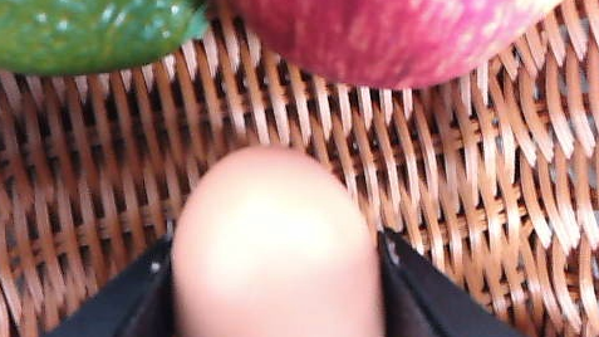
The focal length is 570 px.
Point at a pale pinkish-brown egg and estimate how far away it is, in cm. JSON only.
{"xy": [280, 321], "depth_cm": 9.7}
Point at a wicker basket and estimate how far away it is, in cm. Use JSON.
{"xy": [18, 189], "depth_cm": 13.6}
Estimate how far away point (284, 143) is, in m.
0.14
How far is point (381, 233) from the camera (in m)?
0.12
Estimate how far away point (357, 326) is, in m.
0.10
